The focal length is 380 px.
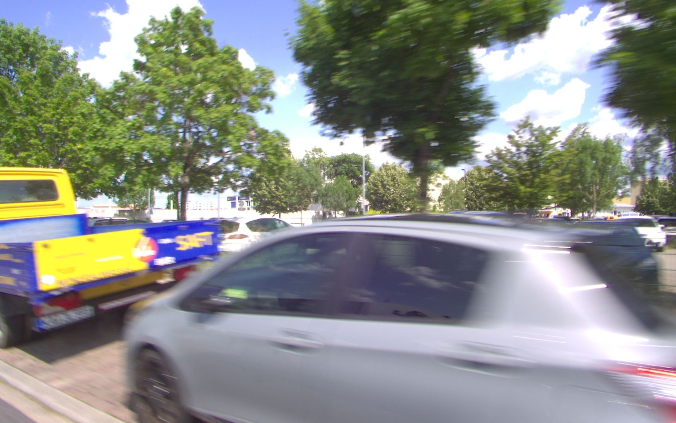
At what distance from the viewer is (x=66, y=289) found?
3.70m

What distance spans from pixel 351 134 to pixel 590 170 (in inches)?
1496

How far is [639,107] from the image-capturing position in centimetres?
543

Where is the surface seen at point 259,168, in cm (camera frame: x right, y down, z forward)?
(-267, -142, 1289)

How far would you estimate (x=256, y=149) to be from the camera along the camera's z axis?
1474cm

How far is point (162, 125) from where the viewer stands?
36.3 ft

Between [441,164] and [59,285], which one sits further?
[441,164]

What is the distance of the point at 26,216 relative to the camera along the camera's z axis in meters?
6.64

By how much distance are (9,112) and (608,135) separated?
43.8m

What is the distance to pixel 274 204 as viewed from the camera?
1346 inches

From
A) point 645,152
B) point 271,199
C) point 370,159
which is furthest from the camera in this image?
point 370,159

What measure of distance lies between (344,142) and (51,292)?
6.90 m

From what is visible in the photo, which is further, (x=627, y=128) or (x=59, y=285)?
(x=627, y=128)

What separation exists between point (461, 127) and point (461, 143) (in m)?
0.57

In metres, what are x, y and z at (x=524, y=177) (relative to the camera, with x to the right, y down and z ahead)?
(10.58, -1.85, 21.72)

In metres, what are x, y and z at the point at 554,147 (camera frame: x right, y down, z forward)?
(12.03, -3.38, 21.31)

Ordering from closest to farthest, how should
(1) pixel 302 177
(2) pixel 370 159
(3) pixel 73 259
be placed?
1. (3) pixel 73 259
2. (1) pixel 302 177
3. (2) pixel 370 159

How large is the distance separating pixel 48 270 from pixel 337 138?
6898 millimetres

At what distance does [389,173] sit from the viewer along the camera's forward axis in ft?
145

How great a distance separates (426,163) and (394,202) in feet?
116

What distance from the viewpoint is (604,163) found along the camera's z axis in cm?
3395

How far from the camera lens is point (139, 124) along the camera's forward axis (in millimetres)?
11323

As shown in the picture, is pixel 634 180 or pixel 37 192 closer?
pixel 37 192
